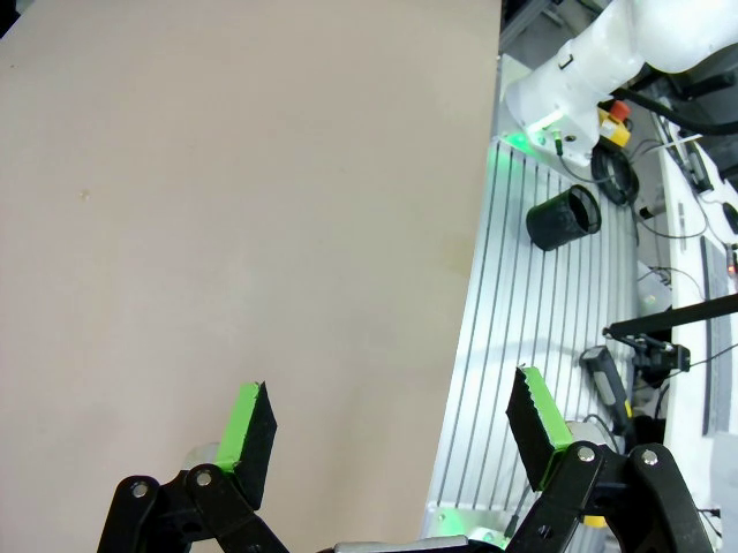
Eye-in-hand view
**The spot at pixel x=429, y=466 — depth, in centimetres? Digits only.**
36

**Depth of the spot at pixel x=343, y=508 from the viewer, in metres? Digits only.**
0.33

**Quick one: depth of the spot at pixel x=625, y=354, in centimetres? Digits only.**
70

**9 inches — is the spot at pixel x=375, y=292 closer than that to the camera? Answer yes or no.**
No.

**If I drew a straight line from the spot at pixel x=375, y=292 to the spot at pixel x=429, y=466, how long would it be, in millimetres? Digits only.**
173

